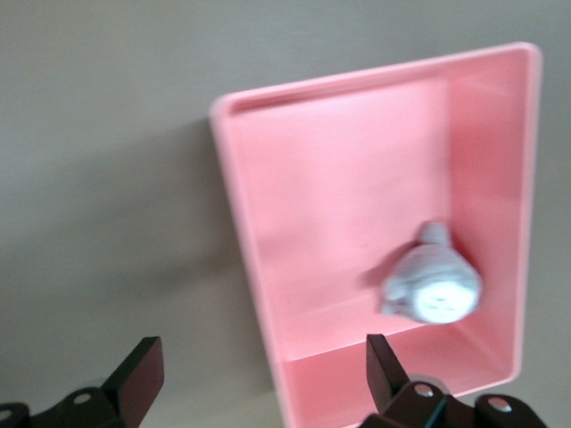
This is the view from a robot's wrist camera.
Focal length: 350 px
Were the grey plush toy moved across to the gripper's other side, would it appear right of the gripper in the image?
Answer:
no
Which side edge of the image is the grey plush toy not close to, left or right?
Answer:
left
